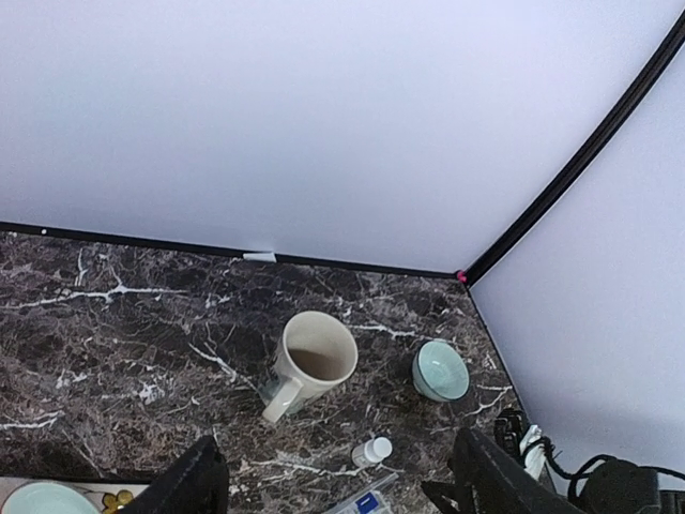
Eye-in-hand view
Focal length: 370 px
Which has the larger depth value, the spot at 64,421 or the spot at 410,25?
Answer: the spot at 410,25
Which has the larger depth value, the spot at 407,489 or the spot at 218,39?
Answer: the spot at 407,489
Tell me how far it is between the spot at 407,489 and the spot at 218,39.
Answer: 0.657 m
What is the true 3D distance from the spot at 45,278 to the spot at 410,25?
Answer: 0.620 m
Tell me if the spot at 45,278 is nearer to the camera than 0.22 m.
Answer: no
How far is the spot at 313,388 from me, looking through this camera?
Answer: 0.384 m
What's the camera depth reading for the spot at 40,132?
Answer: 0.372 m
